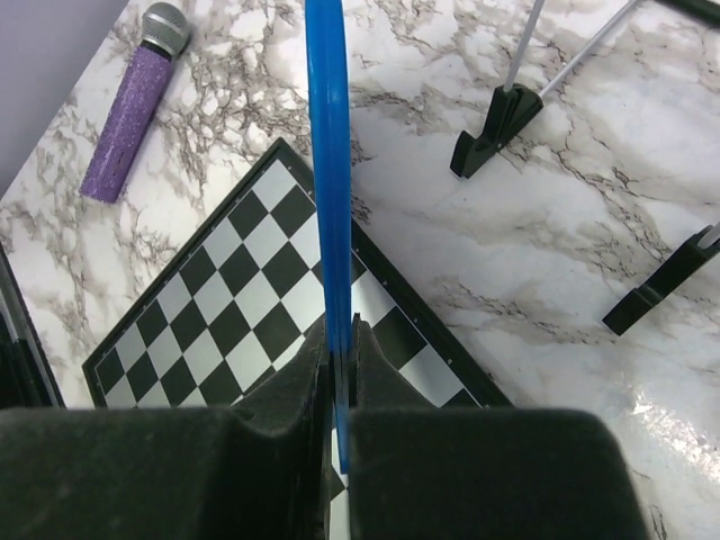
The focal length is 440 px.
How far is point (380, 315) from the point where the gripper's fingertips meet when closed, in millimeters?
164

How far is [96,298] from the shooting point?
0.505 metres

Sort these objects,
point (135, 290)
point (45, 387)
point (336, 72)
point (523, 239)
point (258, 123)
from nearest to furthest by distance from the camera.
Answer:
point (336, 72)
point (523, 239)
point (258, 123)
point (135, 290)
point (45, 387)

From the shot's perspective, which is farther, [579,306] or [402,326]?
[402,326]

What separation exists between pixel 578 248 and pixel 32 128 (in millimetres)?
771

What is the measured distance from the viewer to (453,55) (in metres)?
0.355

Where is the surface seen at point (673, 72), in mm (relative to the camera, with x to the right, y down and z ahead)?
(198, -127, 278)

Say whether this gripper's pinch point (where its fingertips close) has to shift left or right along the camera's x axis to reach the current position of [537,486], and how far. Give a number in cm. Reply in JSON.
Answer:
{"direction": "right", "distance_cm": 1.8}

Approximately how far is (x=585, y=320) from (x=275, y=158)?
28.0cm

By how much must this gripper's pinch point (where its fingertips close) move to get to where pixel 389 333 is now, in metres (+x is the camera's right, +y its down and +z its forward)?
(0.025, 0.023, 0.156)

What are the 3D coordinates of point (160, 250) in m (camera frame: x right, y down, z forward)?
(-0.217, -0.024, 0.470)

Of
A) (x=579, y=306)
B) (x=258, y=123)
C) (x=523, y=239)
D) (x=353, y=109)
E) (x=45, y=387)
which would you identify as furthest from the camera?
(x=45, y=387)

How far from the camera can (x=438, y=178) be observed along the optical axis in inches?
13.29

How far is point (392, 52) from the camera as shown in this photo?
1.261 ft

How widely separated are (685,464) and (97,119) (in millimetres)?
711

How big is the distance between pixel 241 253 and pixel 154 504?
0.369m

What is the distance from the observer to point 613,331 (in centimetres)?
24.7

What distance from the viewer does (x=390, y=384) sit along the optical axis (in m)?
0.090

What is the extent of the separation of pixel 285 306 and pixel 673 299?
26.0 cm

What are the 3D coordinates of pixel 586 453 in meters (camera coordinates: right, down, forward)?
(0.016, 0.013, 0.031)

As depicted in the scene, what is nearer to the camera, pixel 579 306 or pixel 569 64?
pixel 579 306

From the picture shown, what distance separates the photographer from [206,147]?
471mm

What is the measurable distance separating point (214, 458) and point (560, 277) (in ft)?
0.934

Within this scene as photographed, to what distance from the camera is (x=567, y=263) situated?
11.12 inches

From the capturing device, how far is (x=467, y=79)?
34.5cm

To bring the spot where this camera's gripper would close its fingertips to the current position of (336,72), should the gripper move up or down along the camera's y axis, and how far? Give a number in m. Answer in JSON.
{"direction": "up", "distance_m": 0.053}

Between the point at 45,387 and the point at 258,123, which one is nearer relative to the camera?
the point at 258,123
